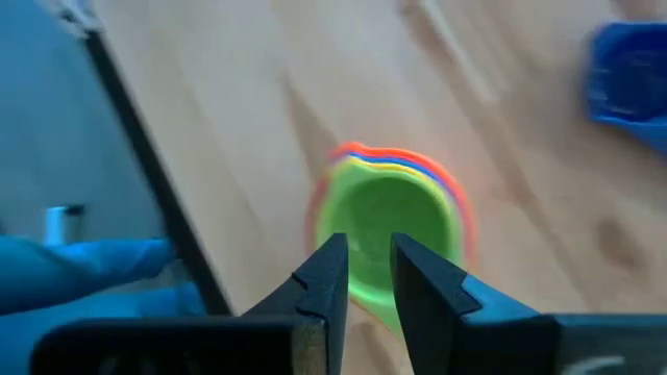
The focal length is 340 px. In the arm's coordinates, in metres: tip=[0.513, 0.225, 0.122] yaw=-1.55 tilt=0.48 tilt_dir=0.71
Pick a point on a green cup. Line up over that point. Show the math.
Green cup: pixel (380, 229)
Where the gripper would land: (401, 226)
Gap right in the picture ≈ -0.010 m
Gap up in the picture ≈ -0.003 m
Picture right, in the arm's axes = (cos(yaw), sin(yaw)) = (cos(-1.55), sin(-1.55)) = (0.021, -1.000)
Picture up, in the arm's axes = (-sin(yaw), cos(yaw)) = (1.000, 0.021)
Move = gap right × picture right + gap up × picture up = -0.010 × (0.021, -1.000) + (-0.003) × (1.000, 0.021) = (-0.003, 0.010) m
New position = tip + move = (0.513, 0.225) + (-0.003, 0.010) = (0.510, 0.235) m
Distance to move = √((-0.003)² + 0.010²) = 0.010 m
Lined up before the move (within 0.02 m)? 0.010 < 0.02, so yes
